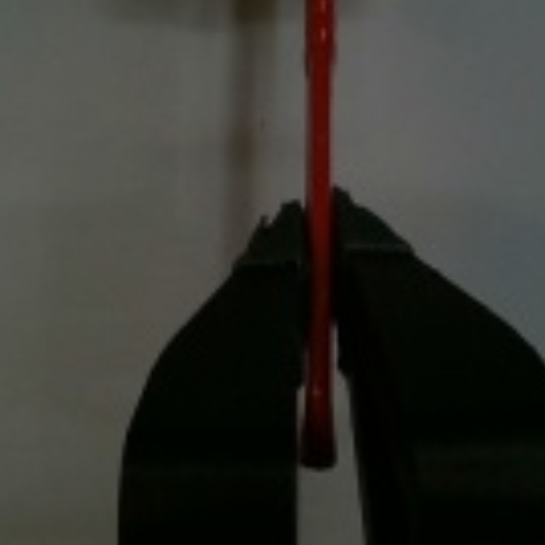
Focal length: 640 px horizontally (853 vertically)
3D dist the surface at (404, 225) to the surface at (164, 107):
8.6 cm.
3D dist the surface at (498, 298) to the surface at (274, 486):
14.9 cm.
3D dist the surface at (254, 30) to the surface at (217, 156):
3.5 cm.
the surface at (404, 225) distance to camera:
20.7 cm.
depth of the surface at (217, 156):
21.3 cm.
